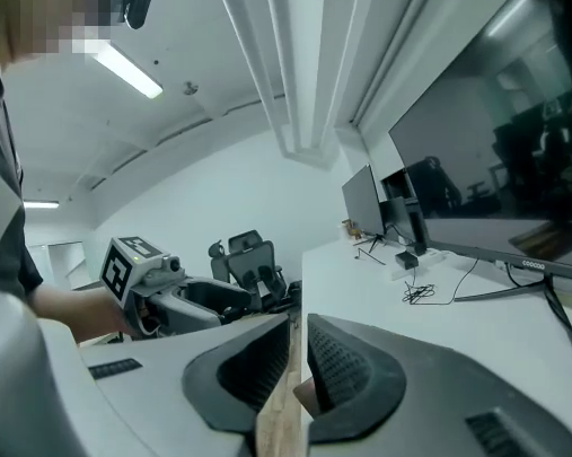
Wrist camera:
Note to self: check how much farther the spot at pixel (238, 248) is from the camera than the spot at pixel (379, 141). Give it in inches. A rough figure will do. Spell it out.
twenty inches
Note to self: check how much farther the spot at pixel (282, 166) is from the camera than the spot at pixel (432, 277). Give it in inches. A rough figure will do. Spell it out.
seventy-five inches
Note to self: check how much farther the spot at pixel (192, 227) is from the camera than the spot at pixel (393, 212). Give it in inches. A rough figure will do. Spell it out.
sixty-seven inches
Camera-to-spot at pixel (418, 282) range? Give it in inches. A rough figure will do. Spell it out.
seventeen inches
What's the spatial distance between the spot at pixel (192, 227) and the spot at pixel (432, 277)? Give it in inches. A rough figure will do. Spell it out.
one hundred twelve inches
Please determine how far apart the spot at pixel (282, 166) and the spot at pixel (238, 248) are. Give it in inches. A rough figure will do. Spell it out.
fifty-three inches
